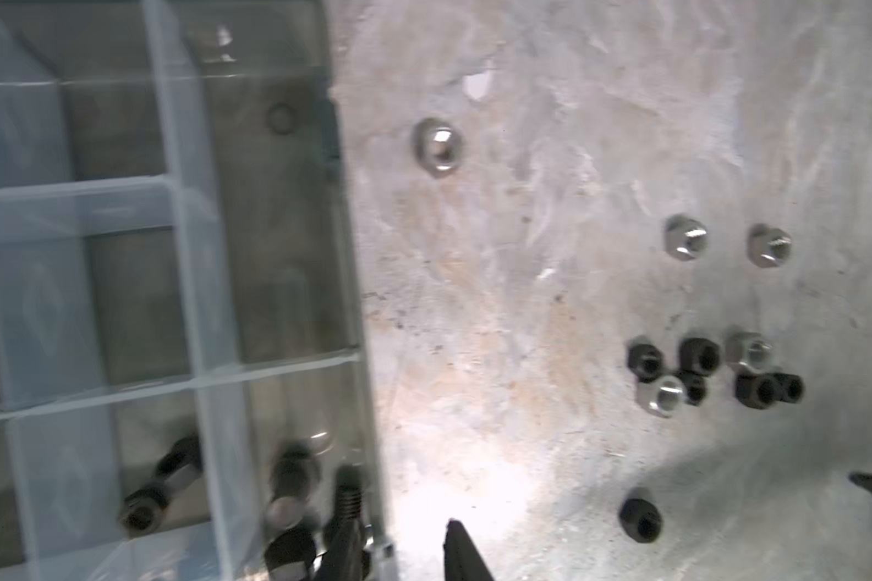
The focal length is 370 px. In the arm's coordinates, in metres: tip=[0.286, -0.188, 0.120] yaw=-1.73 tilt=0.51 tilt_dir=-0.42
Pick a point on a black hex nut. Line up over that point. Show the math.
Black hex nut: at (759, 391)
Where the gripper would land: (369, 427)
Offset right in the picture ≈ 0.259 m
Offset up in the picture ≈ 0.013 m
Picture right, in the arm's axes = (cos(yaw), sin(yaw)) = (cos(-1.73), sin(-1.73)) = (-0.159, -0.987)
Picture up, in the arm's axes = (-sin(yaw), cos(yaw)) = (0.987, -0.159)
Move = offset right × picture right + offset up × picture up = 0.259 × (-0.159, -0.987) + 0.013 × (0.987, -0.159) = (-0.028, -0.258) m
New position = tip + move = (0.286, -0.188) + (-0.028, -0.258) = (0.258, -0.446) m
Distance to move = √((-0.028)² + (-0.258)²) = 0.260 m
Lined up before moving (within 0.02 m)? 0.260 ≥ 0.02, so no
